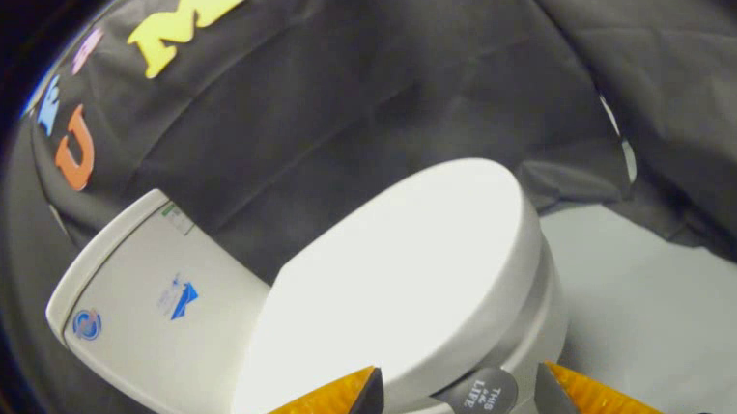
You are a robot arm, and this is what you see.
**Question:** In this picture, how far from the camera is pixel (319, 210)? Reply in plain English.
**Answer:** Measured from the camera, pixel (319, 210) is 1.054m away.

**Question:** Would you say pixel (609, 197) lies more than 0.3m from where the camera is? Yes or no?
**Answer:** Yes

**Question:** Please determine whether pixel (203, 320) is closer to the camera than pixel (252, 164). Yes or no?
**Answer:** Yes

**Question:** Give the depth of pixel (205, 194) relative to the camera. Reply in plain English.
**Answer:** In this image, the depth of pixel (205, 194) is roughly 0.969m.

